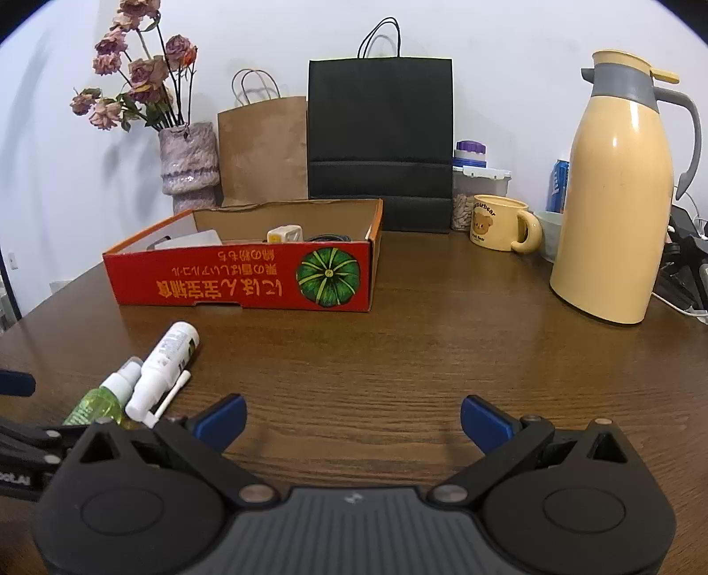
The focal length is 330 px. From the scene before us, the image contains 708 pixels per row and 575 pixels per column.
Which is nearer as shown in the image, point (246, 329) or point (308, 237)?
point (246, 329)

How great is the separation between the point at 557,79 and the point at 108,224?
123.8 cm

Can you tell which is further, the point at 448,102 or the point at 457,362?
the point at 448,102

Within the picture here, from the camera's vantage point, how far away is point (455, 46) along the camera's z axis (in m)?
0.468

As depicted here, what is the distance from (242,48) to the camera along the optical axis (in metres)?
0.506

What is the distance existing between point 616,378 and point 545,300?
0.468 feet

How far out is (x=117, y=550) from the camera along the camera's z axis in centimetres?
3.2

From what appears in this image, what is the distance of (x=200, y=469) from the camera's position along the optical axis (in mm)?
62

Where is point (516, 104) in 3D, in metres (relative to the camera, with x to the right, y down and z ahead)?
(0.333, -0.445, 0.513)

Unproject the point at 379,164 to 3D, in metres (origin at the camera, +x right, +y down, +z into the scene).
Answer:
(0.042, -0.266, 0.521)

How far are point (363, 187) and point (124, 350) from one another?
1.485ft

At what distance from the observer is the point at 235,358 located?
255 millimetres

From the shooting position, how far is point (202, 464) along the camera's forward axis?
0.209ft

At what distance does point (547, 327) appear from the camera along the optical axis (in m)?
0.287

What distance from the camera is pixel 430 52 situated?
485 mm

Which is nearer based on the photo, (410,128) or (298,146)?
(410,128)

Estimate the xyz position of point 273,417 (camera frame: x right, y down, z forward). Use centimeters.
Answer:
(-5.2, 6.3, 20.1)

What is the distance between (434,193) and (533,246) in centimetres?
19.6

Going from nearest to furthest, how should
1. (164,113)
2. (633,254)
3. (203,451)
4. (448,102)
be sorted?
(203,451) < (633,254) < (448,102) < (164,113)

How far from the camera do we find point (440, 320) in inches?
11.93

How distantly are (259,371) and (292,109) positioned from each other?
538 mm

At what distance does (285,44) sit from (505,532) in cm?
78.7

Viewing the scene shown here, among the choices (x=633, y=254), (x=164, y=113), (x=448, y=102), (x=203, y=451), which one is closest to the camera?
(x=203, y=451)
